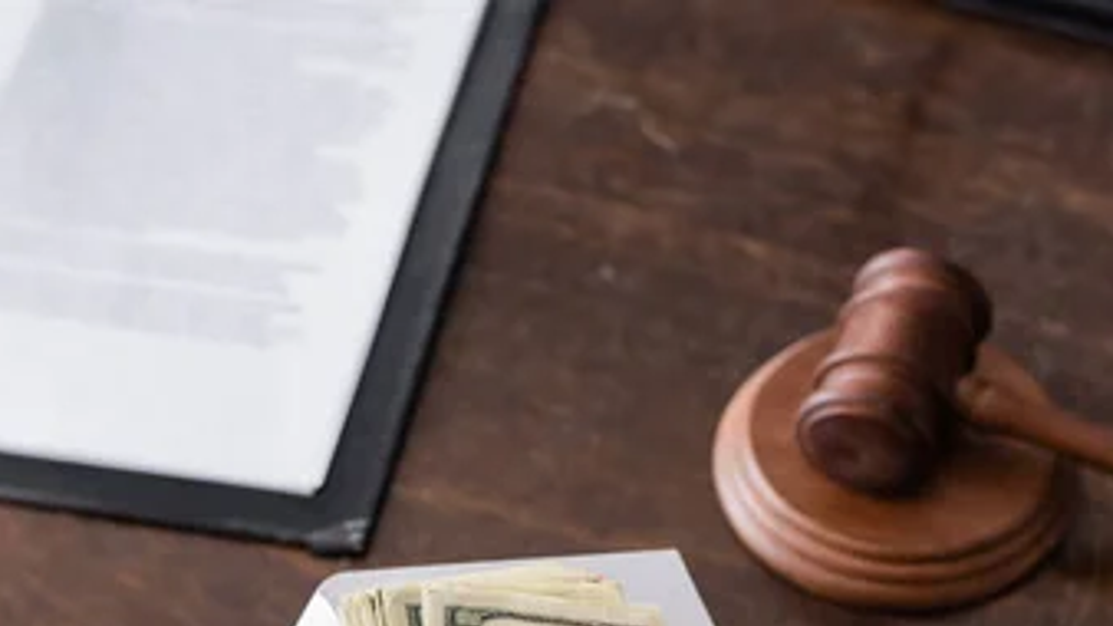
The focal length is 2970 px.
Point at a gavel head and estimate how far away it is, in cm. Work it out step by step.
Location: (894, 373)
Endpoints: (847, 485), (940, 261)
Apparent size = √((940 − 847)² + (485 − 261)²) = 243 px
Real size ≈ 7.7 cm
Distance = focal length × real size / apparent size = 2970 × 7.7 / 243 = 94.1 cm
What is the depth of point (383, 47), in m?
1.123
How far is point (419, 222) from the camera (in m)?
1.064
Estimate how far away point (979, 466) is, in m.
0.977
